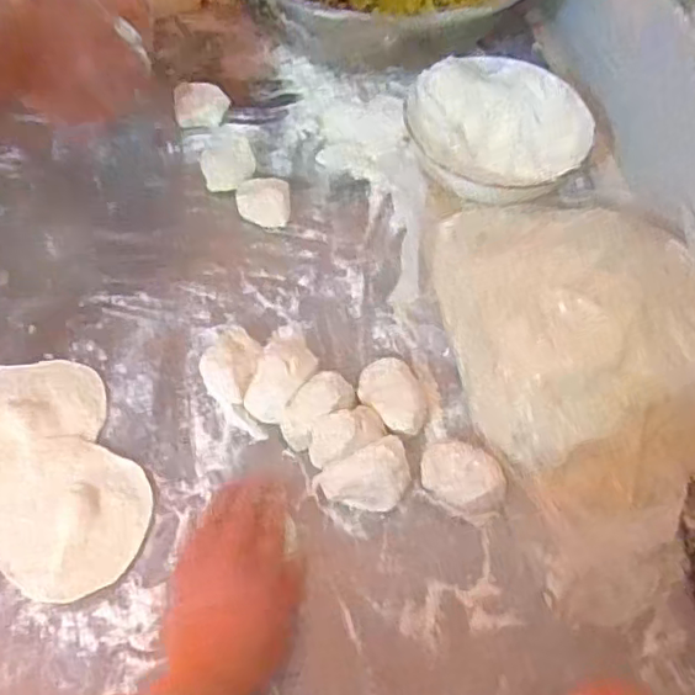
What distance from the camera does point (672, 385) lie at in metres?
0.512

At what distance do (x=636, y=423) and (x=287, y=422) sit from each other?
25.2 centimetres

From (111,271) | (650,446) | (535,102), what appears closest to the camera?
(650,446)

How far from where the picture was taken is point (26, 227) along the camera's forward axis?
26.10 inches

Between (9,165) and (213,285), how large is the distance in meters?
0.241

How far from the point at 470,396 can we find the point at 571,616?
17.5cm

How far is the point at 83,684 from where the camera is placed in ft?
1.519

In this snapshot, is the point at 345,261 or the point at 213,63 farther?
the point at 213,63

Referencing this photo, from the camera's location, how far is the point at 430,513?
538mm

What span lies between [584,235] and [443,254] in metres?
0.114

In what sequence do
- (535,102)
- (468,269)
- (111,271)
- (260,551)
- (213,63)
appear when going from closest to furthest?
1. (260,551)
2. (468,269)
3. (111,271)
4. (535,102)
5. (213,63)

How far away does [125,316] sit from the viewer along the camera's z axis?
0.616 metres

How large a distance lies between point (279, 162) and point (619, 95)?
0.344 m

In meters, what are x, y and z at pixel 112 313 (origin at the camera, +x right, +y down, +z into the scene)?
(-0.199, -0.029, 0.617)

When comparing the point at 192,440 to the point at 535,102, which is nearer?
the point at 192,440

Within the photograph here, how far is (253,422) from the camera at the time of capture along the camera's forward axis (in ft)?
1.860

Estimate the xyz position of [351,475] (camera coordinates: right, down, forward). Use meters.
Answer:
(0.003, 0.092, 0.522)

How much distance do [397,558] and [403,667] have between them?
2.80 inches

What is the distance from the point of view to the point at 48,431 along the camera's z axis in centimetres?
54.5

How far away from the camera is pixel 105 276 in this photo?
0.643m

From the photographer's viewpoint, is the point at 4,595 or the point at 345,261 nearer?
the point at 4,595

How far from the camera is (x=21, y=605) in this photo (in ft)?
1.585

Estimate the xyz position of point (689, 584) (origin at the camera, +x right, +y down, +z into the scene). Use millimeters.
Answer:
(242, 168, 515)
